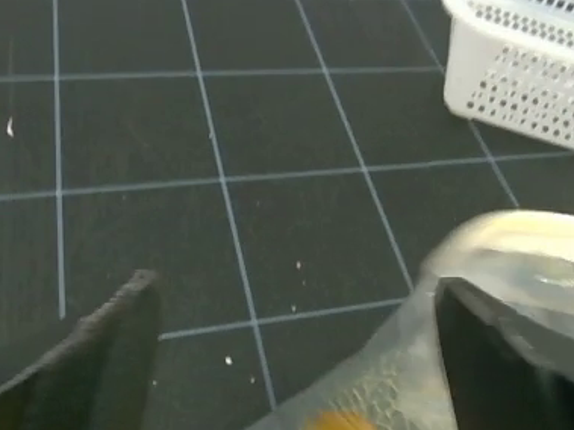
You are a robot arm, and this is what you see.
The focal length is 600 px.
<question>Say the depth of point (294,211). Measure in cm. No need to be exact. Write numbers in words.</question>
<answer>forty centimetres</answer>
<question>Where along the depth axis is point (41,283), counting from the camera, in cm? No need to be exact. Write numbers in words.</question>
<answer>thirty-four centimetres</answer>
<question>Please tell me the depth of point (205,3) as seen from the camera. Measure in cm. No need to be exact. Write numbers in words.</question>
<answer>fifty-two centimetres</answer>
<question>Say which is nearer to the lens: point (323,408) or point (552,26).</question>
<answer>point (323,408)</answer>
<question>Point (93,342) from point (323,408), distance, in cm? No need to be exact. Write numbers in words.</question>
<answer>twenty-three centimetres</answer>
